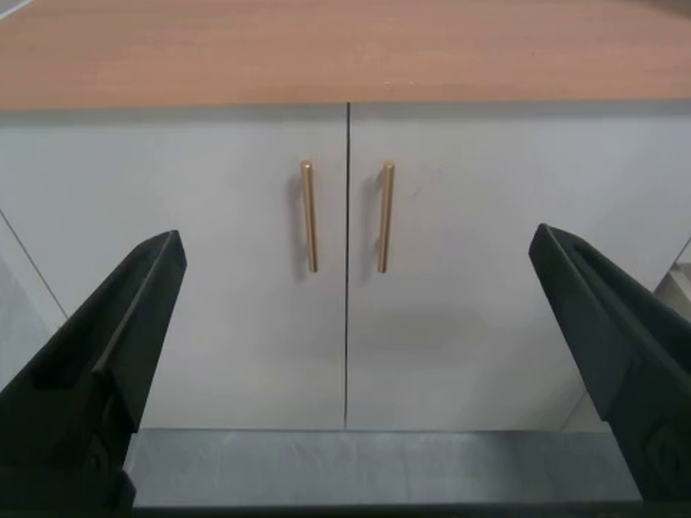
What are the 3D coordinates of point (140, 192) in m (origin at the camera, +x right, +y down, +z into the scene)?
(-0.203, -0.066, 0.454)

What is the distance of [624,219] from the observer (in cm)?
50.8

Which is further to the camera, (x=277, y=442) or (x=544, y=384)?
(x=277, y=442)

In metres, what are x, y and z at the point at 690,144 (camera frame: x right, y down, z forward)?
(0.320, -0.106, 0.445)

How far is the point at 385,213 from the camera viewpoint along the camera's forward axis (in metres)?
0.474

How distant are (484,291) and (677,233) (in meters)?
0.214

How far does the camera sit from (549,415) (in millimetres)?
819

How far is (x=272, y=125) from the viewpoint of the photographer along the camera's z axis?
1.343 ft

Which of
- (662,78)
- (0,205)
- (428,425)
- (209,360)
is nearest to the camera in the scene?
(662,78)

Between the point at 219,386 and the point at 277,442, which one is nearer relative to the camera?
the point at 219,386

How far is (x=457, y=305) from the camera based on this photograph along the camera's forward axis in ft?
1.952

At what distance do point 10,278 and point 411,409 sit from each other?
60.5 cm

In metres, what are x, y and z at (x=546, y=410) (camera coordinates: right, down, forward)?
(0.341, 0.259, 0.805)

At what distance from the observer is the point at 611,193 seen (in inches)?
18.94

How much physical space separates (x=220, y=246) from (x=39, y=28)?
30.5 cm

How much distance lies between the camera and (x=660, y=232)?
20.58 inches

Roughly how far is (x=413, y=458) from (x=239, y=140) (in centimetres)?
71.9

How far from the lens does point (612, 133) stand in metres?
0.431

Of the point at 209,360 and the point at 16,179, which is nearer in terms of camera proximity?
the point at 16,179

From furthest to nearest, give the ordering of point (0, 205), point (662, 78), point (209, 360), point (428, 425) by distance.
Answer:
point (428, 425) > point (209, 360) > point (0, 205) > point (662, 78)

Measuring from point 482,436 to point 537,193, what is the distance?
0.622 metres

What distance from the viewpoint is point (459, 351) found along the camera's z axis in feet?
2.190

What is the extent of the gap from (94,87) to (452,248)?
1.245ft
